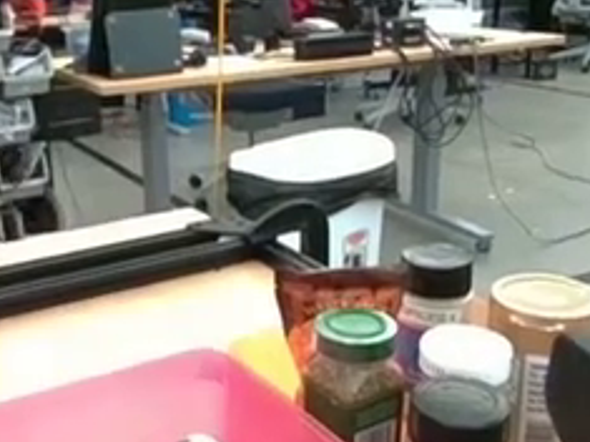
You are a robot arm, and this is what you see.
Question: Roughly how far is the spot at [295, 26] from the spot at [548, 149] in the actual scene in m?
Answer: about 1.88 m

Question: Distance of the spot at [217, 355] from the lens in m?
Answer: about 0.50 m

Question: Tell me by how much the spot at [573, 182] is farther from the camera than the spot at [300, 430]. Use m.
Answer: about 3.54 m

Question: distance the spot at [300, 430] and the spot at [573, 182]
Use m.
Answer: about 3.77 m

